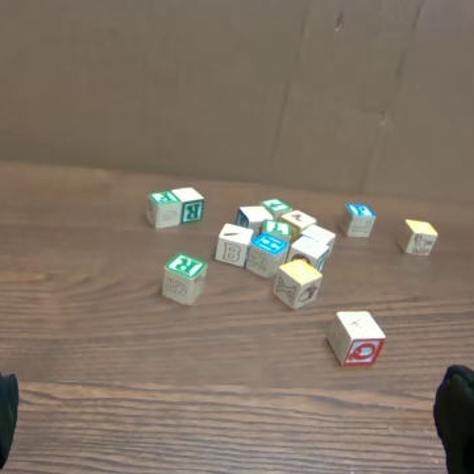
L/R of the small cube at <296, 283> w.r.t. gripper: right
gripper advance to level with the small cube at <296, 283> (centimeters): 25.3
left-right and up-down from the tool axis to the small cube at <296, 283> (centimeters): 7.7 right, 13.2 down
